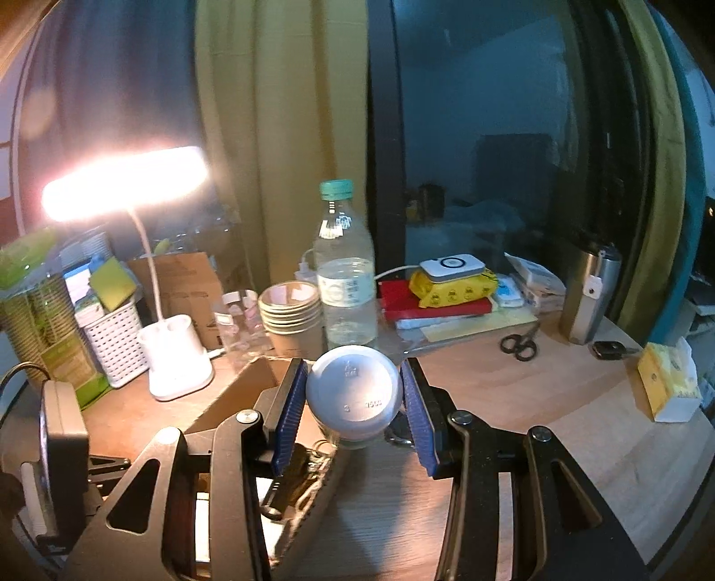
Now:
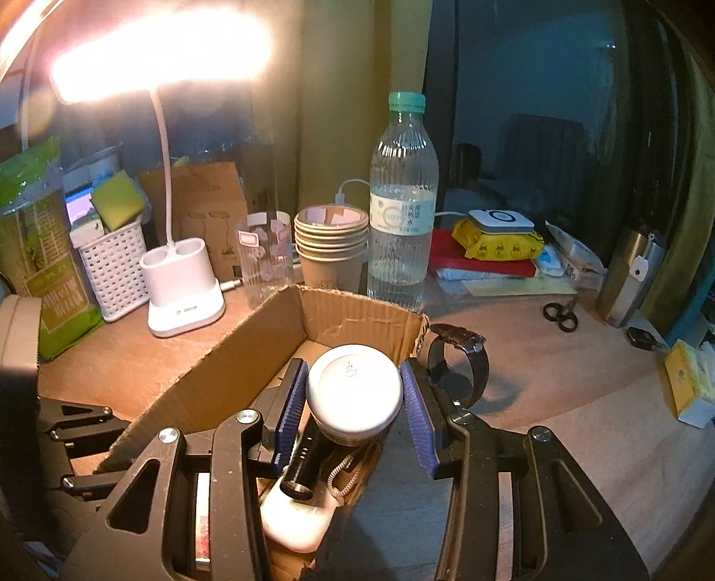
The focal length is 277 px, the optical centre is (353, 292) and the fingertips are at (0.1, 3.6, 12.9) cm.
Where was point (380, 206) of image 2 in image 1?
[324, 285]
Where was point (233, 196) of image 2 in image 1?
[208, 279]
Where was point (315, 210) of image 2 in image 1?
[277, 288]
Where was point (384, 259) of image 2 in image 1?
[336, 326]
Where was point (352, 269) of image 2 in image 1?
[312, 336]
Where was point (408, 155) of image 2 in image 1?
[342, 237]
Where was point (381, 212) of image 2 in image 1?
[326, 290]
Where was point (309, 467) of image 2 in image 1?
[279, 495]
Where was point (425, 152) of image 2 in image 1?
[356, 232]
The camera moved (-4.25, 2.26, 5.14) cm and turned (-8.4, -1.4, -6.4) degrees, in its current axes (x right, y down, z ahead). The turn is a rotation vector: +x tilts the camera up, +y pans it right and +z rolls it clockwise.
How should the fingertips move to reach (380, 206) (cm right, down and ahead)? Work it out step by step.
Match in image 1: (324, 285)
Lens distortion: small
Corrected for the turn = (324, 285) rotated by (8.4, 1.4, 6.4) degrees = (334, 241)
Parallax in x = 334 - 380 = -46 px
Pixels from centre = 334 - 353 = -19 px
Depth = (focal length * move right - pixels from centre * move ahead) / parallax = (277 * (-4.25) - (-19) * 5.14) / (-46) = (-1177.25 - (-97.66)) / (-46) = -1079.59 / (-46) = 23.5 cm
Right of the camera: about 2.4 cm
Down from the camera: about -7.6 cm
From the fingertips = (right, down, depth) - fingertips = (2.4, -7.6, 23.5) - (0.1, 3.6, 12.9) = (2.3, -11.2, 10.6) cm
Would closing now pinch that exact spot? no
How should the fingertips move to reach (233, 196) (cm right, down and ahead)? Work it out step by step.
Match in image 1: (208, 279)
Lens distortion: too large to triangulate
Depth by eye: about 28.9 cm
Right of the camera: about -14.1 cm
Down from the camera: about -11.3 cm
From the fingertips = (right, down, depth) - fingertips = (-14.1, -11.3, 28.9) - (0.1, 3.6, 12.9) = (-14.2, -14.9, 16.0) cm
Would closing now pinch that exact spot? no
